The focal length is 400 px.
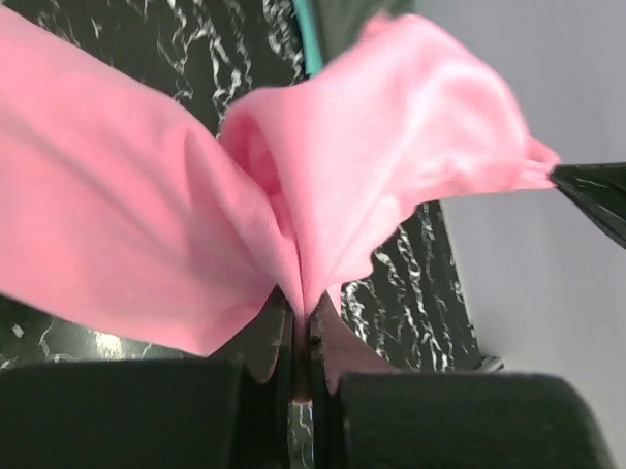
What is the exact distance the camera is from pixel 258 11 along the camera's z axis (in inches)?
21.28

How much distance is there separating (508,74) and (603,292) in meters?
0.377

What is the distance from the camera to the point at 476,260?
0.773 metres

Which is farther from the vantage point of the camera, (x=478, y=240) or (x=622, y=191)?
(x=478, y=240)

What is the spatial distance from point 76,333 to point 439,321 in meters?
0.545

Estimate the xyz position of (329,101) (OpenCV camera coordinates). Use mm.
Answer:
(6, -53, 162)

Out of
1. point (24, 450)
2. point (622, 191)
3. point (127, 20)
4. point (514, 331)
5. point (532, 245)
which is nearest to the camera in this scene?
point (24, 450)

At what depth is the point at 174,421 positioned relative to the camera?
38 millimetres

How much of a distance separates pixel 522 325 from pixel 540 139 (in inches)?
13.24

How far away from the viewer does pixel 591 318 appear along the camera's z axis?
649mm

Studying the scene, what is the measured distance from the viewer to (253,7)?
53.6 cm

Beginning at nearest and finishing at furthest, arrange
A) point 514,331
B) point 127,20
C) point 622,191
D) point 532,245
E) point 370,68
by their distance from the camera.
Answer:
point 370,68 < point 622,191 < point 127,20 < point 532,245 < point 514,331

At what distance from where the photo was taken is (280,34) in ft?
1.828

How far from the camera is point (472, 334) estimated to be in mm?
744

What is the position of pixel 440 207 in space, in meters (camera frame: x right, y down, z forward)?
(0.229, -0.049, 0.727)

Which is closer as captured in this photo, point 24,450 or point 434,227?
point 24,450

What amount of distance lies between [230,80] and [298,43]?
0.133 metres

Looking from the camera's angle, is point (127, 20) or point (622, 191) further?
point (127, 20)

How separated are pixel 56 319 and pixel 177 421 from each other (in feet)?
1.308

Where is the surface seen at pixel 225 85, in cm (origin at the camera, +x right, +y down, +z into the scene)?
(-10.8, -18.4, 49.7)

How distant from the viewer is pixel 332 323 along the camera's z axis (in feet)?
0.332

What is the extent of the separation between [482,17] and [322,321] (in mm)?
731

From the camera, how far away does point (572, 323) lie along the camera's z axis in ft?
2.202
